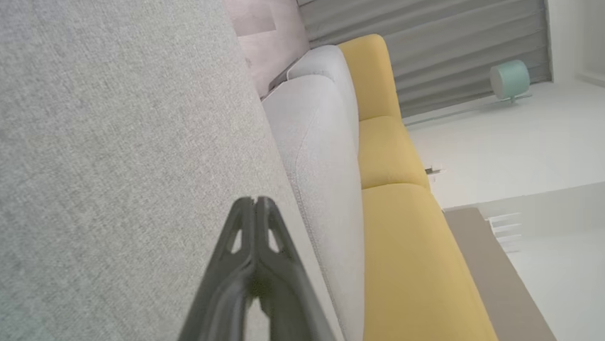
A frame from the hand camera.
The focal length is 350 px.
- sensor-to-pixel [323, 242] distance: 690 mm
- pixel [132, 285] range from camera: 141 mm
- pixel [414, 195] depth: 1627 mm
- less depth (pixel [511, 322] vs pixel [454, 13]): Pixel [511, 322]
- sensor-to-pixel [455, 270] distance: 1160 mm
- pixel [408, 290] z distance from camera: 1092 mm
